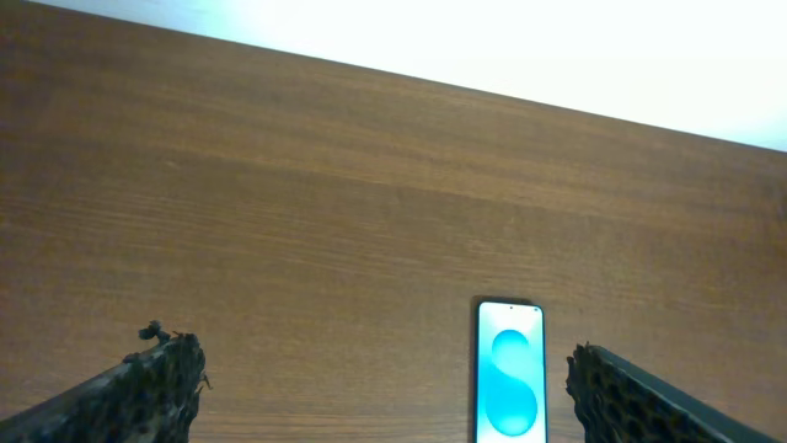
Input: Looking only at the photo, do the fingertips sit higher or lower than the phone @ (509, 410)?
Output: higher
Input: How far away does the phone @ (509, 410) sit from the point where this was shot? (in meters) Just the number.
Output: 0.404
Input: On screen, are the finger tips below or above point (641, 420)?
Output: above
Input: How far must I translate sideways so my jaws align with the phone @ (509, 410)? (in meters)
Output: right by 0.118
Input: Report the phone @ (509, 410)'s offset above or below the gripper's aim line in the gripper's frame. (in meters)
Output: down by 0.277
